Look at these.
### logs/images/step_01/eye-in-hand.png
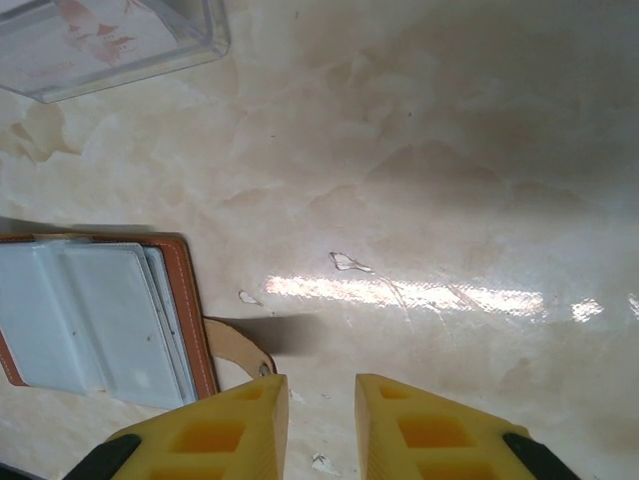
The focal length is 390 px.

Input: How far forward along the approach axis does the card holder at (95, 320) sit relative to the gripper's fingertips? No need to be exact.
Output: About 99 mm.
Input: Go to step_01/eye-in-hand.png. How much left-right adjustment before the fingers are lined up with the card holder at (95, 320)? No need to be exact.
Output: Left by 118 mm.
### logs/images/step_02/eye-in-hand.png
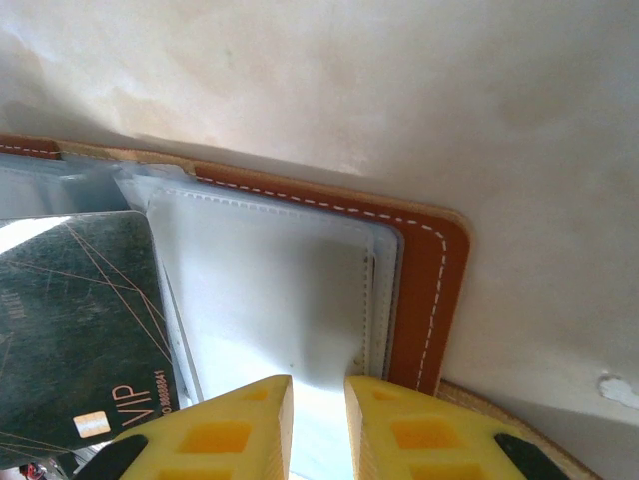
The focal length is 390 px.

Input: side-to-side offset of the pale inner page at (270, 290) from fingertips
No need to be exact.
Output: Left by 11 mm.
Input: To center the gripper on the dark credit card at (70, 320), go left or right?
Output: Left.
